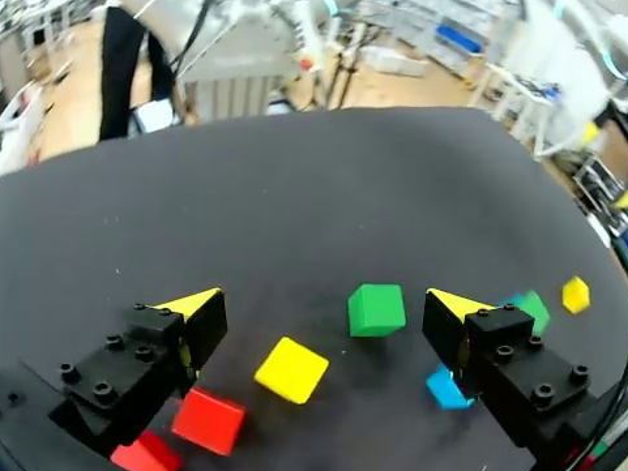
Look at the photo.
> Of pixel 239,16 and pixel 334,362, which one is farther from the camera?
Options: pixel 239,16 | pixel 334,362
pixel 239,16
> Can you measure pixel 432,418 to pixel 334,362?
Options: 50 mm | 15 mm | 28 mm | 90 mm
90 mm
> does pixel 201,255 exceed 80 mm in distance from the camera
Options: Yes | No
Yes
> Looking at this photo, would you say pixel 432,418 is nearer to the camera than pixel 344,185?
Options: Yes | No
Yes
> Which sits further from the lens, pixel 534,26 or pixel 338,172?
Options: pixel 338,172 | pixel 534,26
pixel 534,26
